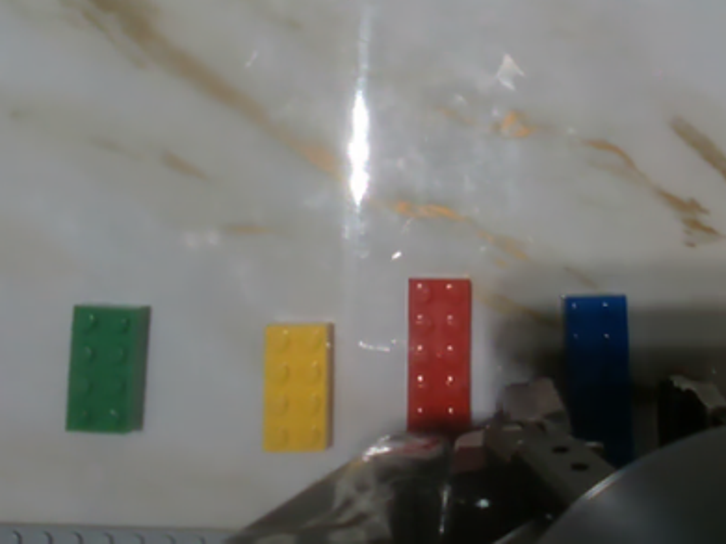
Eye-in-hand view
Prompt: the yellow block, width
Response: About 1.7 cm.

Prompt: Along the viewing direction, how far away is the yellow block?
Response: About 21.6 cm.

